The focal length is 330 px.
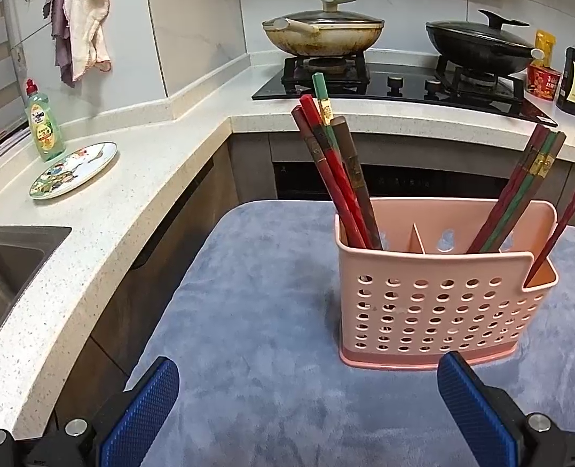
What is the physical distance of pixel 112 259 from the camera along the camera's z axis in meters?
0.35

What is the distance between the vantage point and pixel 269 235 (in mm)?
449

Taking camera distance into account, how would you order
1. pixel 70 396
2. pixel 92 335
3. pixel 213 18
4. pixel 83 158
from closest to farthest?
1. pixel 70 396
2. pixel 92 335
3. pixel 83 158
4. pixel 213 18

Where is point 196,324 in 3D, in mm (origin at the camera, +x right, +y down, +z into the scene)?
(-101, 99, 344)

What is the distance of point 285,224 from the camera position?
46.2 cm

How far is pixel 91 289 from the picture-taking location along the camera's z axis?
31.3 centimetres

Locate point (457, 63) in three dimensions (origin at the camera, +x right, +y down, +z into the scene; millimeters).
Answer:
(442, -466, 705)

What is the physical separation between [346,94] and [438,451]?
69.5cm

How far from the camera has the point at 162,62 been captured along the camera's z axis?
616 millimetres

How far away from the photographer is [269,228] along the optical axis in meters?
0.46

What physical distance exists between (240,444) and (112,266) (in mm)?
246

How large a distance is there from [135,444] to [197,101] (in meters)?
0.83

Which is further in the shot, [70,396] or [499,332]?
[70,396]

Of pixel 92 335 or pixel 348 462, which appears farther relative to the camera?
pixel 92 335

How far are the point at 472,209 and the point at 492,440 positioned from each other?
208 mm

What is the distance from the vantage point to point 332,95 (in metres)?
0.70

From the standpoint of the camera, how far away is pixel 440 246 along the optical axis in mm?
255

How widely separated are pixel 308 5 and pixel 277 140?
65.7 cm

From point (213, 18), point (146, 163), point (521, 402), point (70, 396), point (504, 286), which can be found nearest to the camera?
point (504, 286)

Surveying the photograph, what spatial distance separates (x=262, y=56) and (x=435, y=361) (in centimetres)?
116.0

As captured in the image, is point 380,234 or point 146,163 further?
point 146,163

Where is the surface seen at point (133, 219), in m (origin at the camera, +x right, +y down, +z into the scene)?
(-0.202, -0.022, 0.397)

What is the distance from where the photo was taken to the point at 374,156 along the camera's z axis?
665 millimetres
